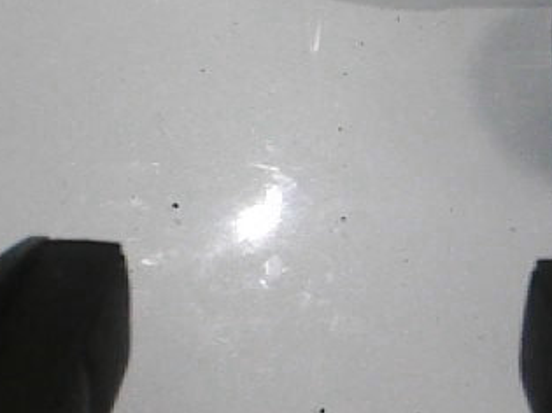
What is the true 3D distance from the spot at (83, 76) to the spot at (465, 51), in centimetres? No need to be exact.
about 20 cm
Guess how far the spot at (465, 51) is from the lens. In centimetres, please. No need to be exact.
about 45 cm
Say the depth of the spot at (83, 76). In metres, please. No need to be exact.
about 0.45 m
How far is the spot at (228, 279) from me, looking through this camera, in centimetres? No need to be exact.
about 38 cm
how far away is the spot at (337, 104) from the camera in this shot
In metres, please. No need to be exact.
about 0.43 m
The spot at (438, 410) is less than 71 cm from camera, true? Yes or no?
yes
